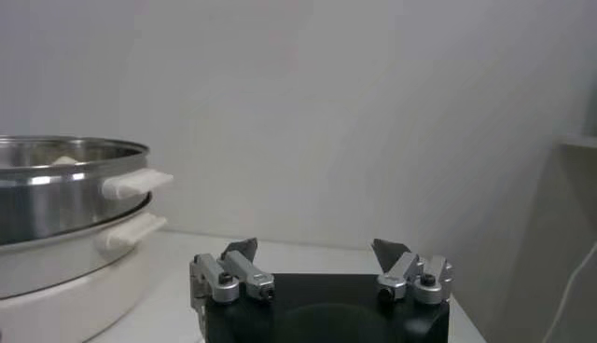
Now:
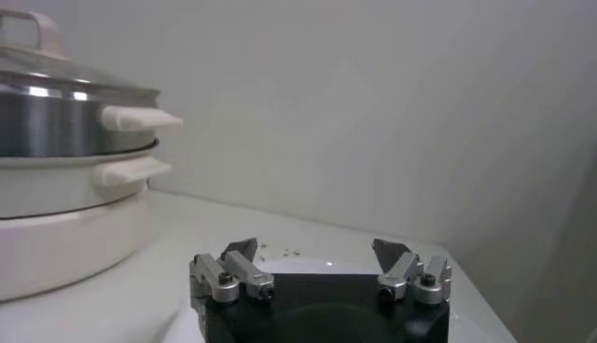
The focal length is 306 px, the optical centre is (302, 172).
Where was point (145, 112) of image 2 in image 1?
[138, 176]
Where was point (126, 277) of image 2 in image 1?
[135, 327]
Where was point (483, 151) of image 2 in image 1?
[454, 164]
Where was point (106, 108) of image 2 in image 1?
[105, 182]
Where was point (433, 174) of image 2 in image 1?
[411, 189]
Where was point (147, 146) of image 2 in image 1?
[143, 202]
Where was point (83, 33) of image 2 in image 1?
[66, 86]
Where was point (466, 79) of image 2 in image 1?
[431, 100]
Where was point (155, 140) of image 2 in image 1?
[149, 193]
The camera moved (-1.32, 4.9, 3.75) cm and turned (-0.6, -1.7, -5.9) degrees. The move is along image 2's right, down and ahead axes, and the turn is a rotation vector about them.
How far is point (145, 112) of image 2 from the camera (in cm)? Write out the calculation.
Same point in image 1: (138, 176)
Lens distortion: small
With the camera's turn undone = (138, 176) rotated by (0.6, 1.7, 5.9) degrees = (150, 157)
Disparity in y = 157 - 112 = 45 px
Pixels from centre = 157 - 172 = -15 px
Depth = (focal length * move down - pixels from centre * move ahead) / disparity = (306 * 4.9 - (-15) * 3.75) / 45 = (1499.4 - (-56.25)) / 45 = 1555.65 / 45 = 34.6 cm
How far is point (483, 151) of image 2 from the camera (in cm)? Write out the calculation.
Same point in image 1: (454, 164)
Lens distortion: small
With the camera's turn undone = (454, 164) rotated by (0.6, 1.7, 5.9) degrees = (466, 177)
Disparity in y = 177 - 151 = 26 px
Pixels from centre = 177 - 172 = 5 px
Depth = (focal length * move down - pixels from centre * move ahead) / disparity = (306 * 4.9 - 5 * 3.75) / 26 = (1499.4 - 18.75) / 26 = 1480.65 / 26 = 56.9 cm
